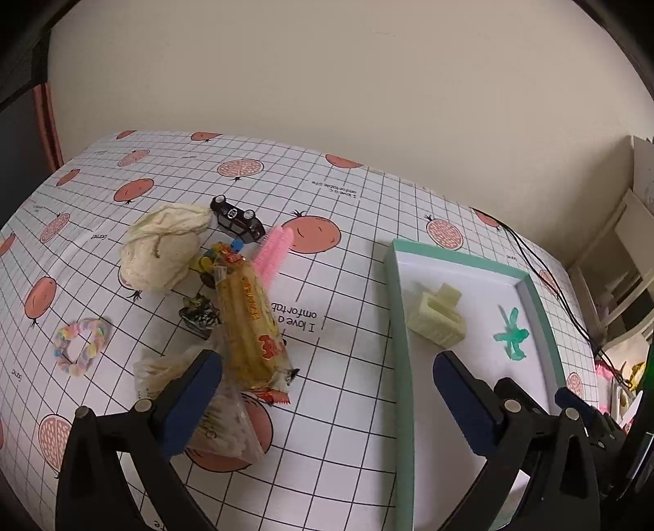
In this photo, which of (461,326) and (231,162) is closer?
(461,326)

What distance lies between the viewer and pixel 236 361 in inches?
5.03

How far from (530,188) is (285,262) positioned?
1.665ft

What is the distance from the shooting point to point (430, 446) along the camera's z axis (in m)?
0.158

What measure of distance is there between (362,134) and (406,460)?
475mm

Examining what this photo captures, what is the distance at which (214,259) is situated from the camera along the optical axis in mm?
192

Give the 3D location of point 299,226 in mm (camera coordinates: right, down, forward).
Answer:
(-31, -64, 286)

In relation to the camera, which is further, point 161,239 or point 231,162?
point 231,162

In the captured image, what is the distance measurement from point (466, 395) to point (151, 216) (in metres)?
0.267

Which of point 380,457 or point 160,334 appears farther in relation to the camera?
point 160,334

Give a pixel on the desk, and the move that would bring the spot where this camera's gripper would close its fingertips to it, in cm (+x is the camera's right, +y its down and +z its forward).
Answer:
(348, 409), offset (1.7, 6.3, 4.4)

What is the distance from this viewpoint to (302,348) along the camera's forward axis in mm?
199

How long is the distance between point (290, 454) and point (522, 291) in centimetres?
35.7

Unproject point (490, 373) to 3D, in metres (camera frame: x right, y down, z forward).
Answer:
(0.170, 0.095, 0.207)

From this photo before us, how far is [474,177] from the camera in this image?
15.67 inches

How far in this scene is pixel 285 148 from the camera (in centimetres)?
40.7

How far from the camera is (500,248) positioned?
0.354 meters

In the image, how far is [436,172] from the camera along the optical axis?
414 millimetres
